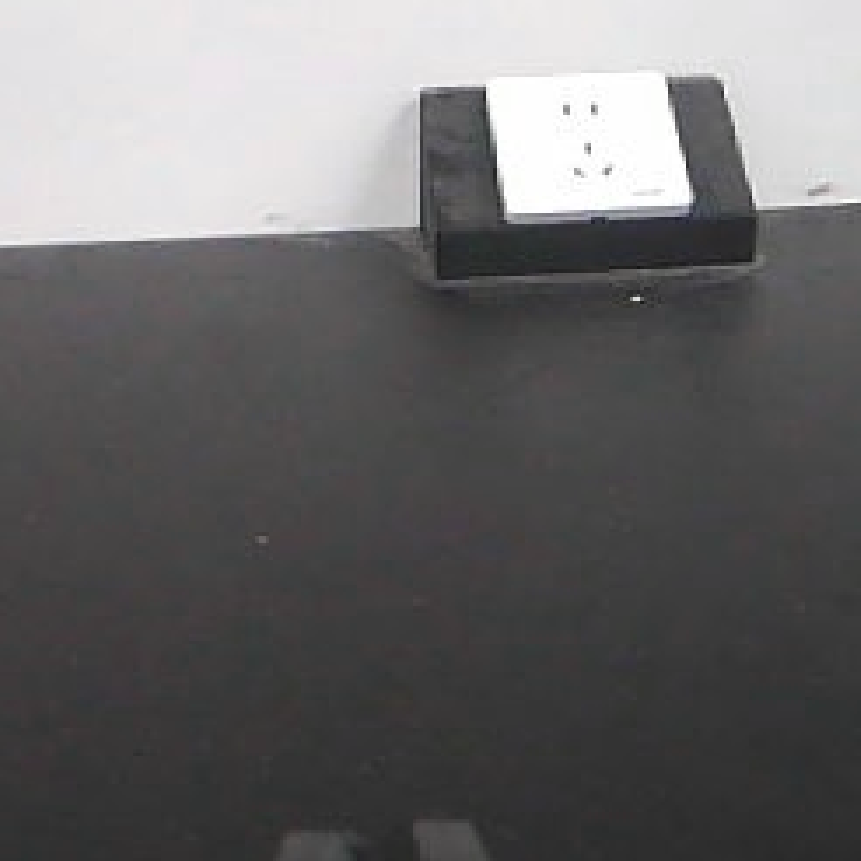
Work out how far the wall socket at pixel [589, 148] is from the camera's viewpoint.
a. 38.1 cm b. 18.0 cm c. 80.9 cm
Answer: c
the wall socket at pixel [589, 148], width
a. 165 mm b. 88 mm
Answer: b
